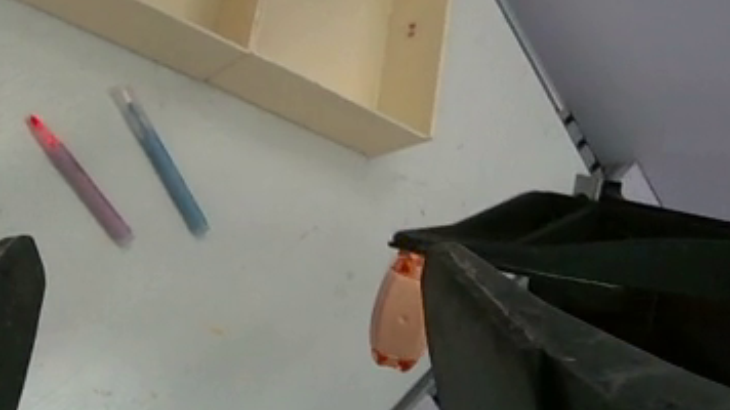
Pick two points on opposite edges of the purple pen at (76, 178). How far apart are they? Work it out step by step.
True size ≈ 10.8 cm
Opposite edges: (29, 116), (128, 244)
Size in pixels = √((128 − 29)² + (244 − 116)²) = 162 px
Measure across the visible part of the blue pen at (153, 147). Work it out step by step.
True size ≈ 12.1 cm
Opposite edges: (117, 86), (204, 233)
Size in pixels = √((204 − 117)² + (233 − 86)²) = 171 px
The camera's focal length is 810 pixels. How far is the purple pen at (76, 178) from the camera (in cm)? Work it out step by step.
Depth = focal length × true size / size in pixels = 810 × 10.8 / 162 = 54.0 cm
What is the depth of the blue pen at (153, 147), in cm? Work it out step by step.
Depth = focal length × true size / size in pixels = 810 × 12.1 / 171 = 57.3 cm
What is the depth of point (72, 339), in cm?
51.9
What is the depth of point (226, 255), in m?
0.591
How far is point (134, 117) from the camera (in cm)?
57.2
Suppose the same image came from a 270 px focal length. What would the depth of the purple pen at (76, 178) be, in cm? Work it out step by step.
Depth = focal length × true size / size in pixels = 270 × 10.8 / 162 = 18.0 cm
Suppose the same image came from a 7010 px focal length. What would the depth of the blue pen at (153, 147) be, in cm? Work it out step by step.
Depth = focal length × true size / size in pixels = 7010 × 12.1 / 171 = 496.0 cm
